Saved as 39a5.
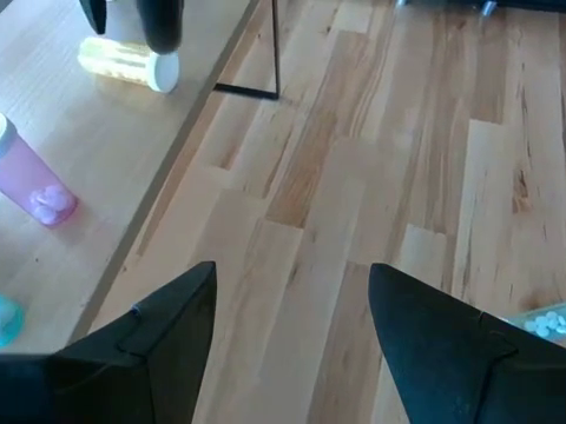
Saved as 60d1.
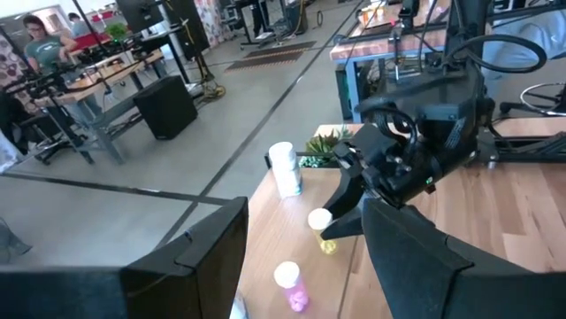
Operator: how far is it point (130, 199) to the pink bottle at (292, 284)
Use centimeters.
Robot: Straight-line distance, point (130, 199) to the pink bottle at (292, 284): 269cm.
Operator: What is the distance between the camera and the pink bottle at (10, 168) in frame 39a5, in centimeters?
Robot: In camera coordinates, the pink bottle at (10, 168) in frame 39a5 has a depth of 16cm.
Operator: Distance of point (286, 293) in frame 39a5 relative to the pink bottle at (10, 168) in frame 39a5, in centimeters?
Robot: The Euclidean distance from the pink bottle at (10, 168) in frame 39a5 to point (286, 293) in frame 39a5 measures 22cm.
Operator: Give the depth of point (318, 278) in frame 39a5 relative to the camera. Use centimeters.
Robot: From the lens, point (318, 278) in frame 39a5 is about 33cm away.
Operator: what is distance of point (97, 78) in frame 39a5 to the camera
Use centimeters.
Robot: In camera coordinates, point (97, 78) in frame 39a5 has a depth of 25cm.
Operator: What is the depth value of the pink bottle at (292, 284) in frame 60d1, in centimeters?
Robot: The camera's distance to the pink bottle at (292, 284) in frame 60d1 comes out to 29cm.
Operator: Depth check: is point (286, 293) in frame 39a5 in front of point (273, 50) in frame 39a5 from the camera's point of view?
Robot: Yes.
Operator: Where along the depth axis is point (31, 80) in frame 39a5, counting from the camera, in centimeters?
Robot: Relative to the camera, point (31, 80) in frame 39a5 sits at a depth of 25cm.
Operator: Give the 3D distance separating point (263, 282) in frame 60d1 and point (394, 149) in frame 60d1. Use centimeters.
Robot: A string stretched from point (263, 282) in frame 60d1 to point (394, 149) in frame 60d1 would measure 23cm.
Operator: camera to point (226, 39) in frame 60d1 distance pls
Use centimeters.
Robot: The distance from the camera to point (226, 39) in frame 60d1 is 672cm.
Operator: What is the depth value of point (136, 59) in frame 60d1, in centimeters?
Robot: Seen from the camera, point (136, 59) in frame 60d1 lies at a depth of 390cm.
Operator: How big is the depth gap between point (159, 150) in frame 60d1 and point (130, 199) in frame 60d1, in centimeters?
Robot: The depth offset of point (159, 150) in frame 60d1 relative to point (130, 199) in frame 60d1 is 73cm.
